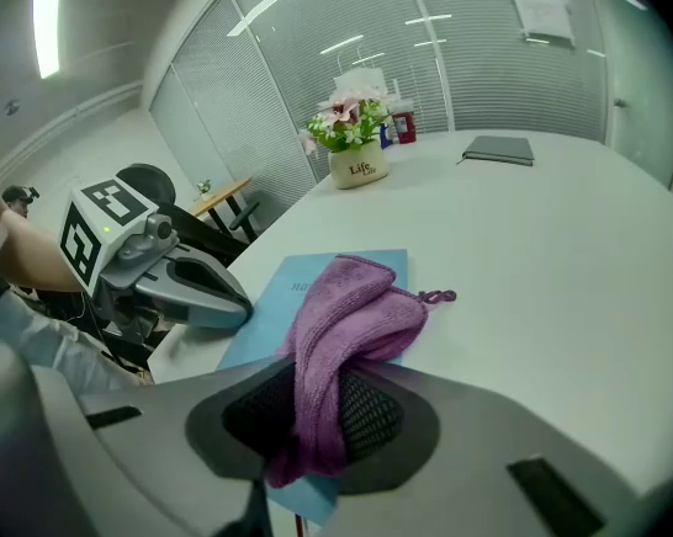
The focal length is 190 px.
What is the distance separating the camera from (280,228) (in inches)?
13.28

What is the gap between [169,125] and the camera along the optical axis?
1.644 metres

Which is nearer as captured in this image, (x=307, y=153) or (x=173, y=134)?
(x=307, y=153)

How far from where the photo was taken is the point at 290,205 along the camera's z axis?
75.96 inches

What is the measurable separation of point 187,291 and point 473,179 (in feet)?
1.412

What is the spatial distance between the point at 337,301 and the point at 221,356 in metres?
0.144

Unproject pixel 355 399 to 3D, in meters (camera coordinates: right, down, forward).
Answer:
(0.010, 0.063, 0.080)

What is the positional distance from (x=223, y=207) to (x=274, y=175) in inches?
37.56

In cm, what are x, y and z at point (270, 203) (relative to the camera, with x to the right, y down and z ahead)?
(-76.0, -76.2, 202.6)

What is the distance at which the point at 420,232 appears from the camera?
0.211 metres

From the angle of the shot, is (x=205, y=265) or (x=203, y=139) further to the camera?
(x=203, y=139)

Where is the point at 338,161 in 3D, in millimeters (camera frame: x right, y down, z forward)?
(7, -219, 355)

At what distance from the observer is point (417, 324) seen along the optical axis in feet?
0.363

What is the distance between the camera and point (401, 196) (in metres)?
0.291

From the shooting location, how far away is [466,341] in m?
0.111

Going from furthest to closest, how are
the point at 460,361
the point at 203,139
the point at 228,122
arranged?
the point at 203,139 > the point at 228,122 > the point at 460,361

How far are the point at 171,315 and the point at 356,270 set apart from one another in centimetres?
16.4

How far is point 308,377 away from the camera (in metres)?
0.086

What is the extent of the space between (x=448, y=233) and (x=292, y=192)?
1849mm

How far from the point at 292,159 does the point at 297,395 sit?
1.833m

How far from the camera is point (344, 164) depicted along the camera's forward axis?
35.3cm

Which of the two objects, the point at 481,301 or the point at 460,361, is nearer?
the point at 460,361

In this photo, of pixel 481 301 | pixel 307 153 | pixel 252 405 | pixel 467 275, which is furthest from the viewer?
pixel 307 153
